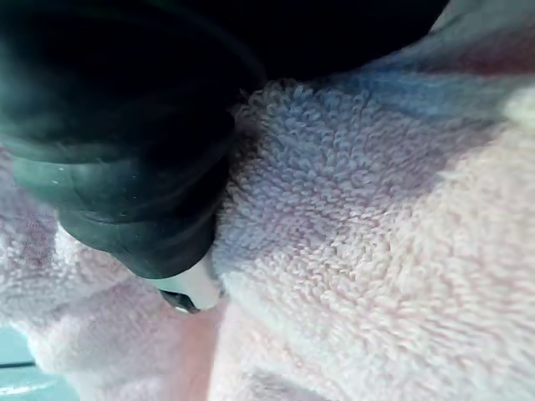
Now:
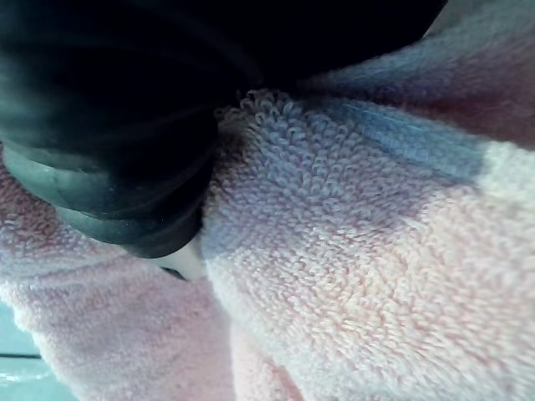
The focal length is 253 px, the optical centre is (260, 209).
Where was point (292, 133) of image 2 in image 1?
moved
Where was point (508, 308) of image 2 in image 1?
out of view
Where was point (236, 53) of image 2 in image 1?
on the gripper
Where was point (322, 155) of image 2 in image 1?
moved
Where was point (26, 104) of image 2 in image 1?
on the gripper
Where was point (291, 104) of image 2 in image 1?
moved
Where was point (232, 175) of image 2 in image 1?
moved
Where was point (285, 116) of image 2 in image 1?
moved
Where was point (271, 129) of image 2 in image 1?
moved
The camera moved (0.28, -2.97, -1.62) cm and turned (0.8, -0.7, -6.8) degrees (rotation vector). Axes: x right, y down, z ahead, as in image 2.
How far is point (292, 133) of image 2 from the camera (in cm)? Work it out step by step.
Same point in image 1: it moved, so can't triangulate
Depth by eye: about 5.8 cm
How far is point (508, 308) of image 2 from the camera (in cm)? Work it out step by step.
Same point in image 1: out of view, so can't triangulate
Depth by eye: about 6.2 cm
